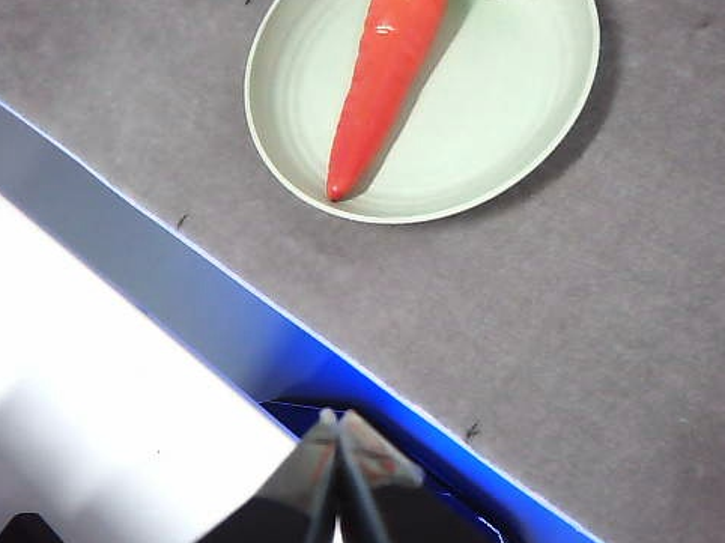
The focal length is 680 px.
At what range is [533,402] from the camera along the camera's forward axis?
13.22 inches

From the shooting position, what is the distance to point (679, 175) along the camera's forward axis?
35.2 centimetres

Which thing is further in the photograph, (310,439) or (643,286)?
(643,286)

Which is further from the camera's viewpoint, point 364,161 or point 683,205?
point 364,161

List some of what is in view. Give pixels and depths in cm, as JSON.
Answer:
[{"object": "plate", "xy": [509, 95], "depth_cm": 38.7}]

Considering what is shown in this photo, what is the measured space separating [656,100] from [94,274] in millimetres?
341

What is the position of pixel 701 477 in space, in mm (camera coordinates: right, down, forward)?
(152, 93, 308)

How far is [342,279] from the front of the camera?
0.382m

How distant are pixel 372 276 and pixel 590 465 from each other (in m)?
0.147

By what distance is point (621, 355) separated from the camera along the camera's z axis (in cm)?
33.2

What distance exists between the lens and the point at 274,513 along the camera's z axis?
0.293 feet

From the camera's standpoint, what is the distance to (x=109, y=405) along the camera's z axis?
0.393m

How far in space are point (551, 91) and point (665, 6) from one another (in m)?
0.077

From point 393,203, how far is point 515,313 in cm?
9.1

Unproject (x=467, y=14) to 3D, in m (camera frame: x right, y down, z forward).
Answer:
(0.061, -0.151, 0.411)

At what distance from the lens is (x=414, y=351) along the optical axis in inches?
14.13

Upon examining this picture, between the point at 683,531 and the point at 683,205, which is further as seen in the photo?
the point at 683,205

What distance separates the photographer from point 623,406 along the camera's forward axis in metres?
0.325
